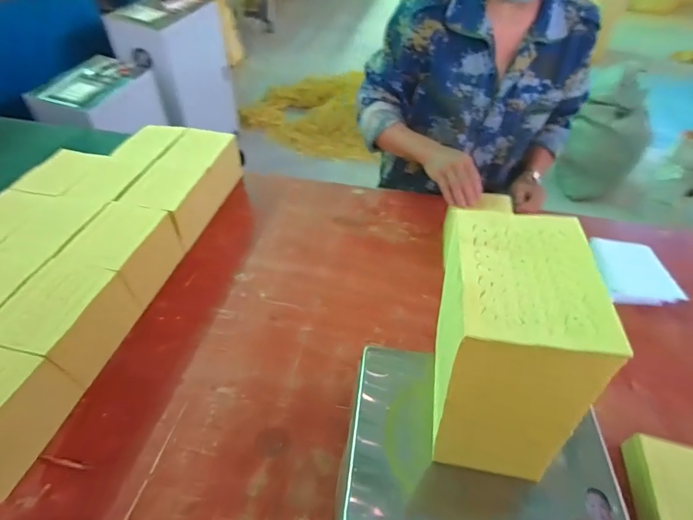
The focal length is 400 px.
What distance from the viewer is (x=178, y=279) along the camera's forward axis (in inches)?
30.13

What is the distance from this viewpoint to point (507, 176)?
1.017 meters

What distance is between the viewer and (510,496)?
0.420 meters

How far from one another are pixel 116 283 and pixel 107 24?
1.931m

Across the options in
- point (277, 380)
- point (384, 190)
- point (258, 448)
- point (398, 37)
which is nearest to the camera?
point (258, 448)

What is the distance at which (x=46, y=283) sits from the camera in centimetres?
60.5

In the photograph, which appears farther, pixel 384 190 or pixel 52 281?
pixel 384 190

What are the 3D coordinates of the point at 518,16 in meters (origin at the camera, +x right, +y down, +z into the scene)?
(0.343, -0.485, 0.793)

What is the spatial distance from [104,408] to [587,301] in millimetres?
637

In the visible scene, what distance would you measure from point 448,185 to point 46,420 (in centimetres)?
77.0

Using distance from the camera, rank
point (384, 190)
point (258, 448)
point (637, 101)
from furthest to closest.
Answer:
point (637, 101)
point (384, 190)
point (258, 448)

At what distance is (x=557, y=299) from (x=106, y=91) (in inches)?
80.78

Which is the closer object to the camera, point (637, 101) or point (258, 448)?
point (258, 448)

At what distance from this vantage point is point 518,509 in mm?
416

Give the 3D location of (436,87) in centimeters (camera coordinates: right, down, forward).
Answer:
(19.8, -37.9, 87.5)

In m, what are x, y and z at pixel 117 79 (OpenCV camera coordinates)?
(-1.039, -0.816, 1.794)

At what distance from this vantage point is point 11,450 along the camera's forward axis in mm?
497

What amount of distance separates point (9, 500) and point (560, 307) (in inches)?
26.71

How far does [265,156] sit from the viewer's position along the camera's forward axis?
2625 mm

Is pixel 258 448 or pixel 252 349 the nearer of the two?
pixel 258 448

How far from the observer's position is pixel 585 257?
1.159 feet

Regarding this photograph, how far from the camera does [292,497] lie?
515mm

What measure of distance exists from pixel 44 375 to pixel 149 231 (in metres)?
0.276
